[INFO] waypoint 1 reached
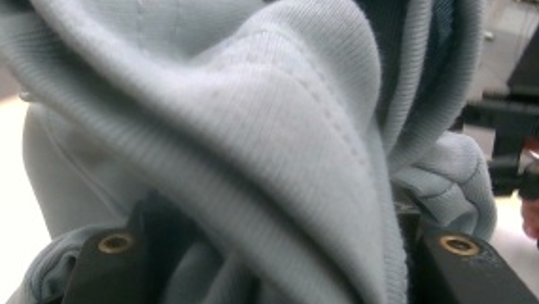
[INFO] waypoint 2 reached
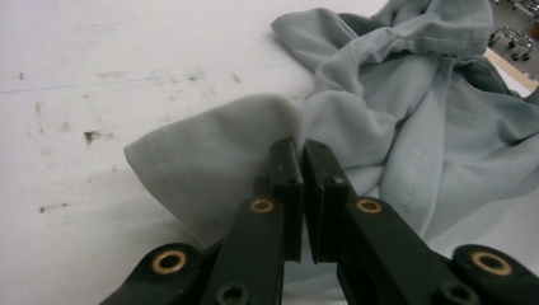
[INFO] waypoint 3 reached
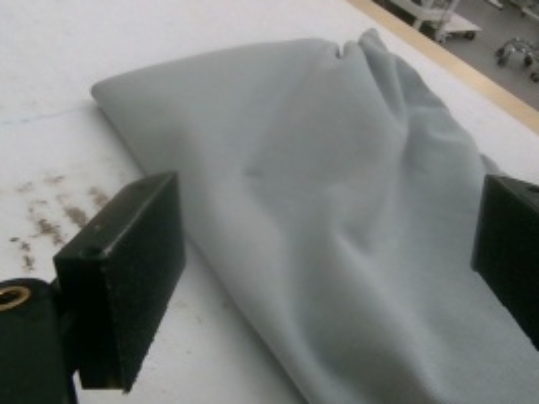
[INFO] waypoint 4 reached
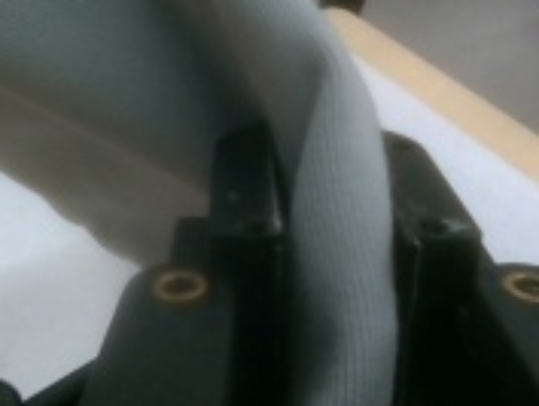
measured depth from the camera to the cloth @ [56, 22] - 96 millimeters
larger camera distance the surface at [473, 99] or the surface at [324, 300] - the surface at [473, 99]
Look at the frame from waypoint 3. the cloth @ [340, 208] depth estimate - 169 millimeters
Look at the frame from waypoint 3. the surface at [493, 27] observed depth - 3525 millimeters
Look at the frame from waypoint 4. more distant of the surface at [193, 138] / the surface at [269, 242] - the surface at [193, 138]
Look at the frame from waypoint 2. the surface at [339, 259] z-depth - 80 millimeters
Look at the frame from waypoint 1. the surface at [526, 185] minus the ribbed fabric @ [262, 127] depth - 195 millimeters
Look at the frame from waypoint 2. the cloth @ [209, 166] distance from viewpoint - 105 millimeters
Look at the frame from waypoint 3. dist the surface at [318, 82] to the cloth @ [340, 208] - 68 millimeters
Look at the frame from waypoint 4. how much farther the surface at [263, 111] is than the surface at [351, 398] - 24 millimeters
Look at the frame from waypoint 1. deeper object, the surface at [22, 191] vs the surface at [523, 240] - the surface at [523, 240]
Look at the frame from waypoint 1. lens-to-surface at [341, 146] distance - 66 millimeters
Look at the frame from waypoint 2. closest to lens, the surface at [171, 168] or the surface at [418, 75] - the surface at [171, 168]
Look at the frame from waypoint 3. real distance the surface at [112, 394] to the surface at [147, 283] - 60 millimeters
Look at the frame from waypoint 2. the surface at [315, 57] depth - 239 millimeters
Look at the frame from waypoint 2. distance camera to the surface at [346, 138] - 145 millimeters
